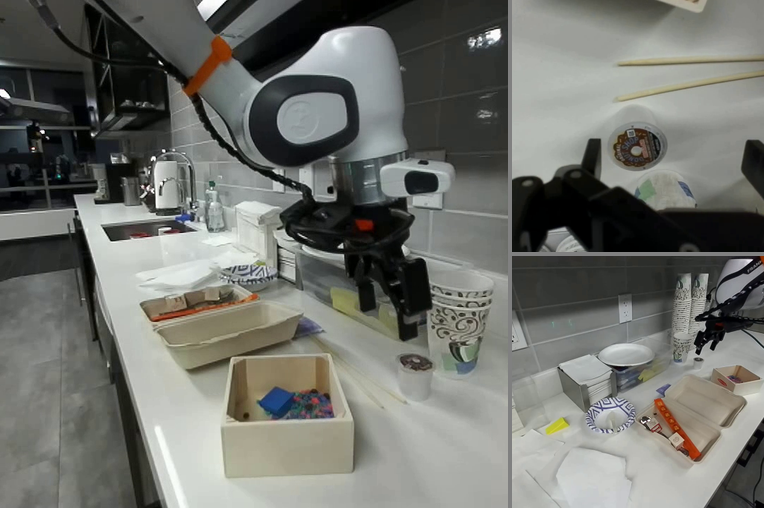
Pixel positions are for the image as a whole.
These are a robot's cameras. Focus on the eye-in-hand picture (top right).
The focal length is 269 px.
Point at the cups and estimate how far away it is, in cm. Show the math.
Position in the image: (665, 190)
Edge pixels: (634, 191), (690, 188)
Span in pixels = sqrt((690 - 634)^2 + (191 - 188)^2) = 56 px
Physical span: about 5.8 cm
Depth = focal length * physical span / span in pixels = 269 * 5.8 / 56 = 27.9 cm
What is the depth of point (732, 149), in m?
0.280
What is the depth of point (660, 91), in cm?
24.6
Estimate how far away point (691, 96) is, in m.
0.249
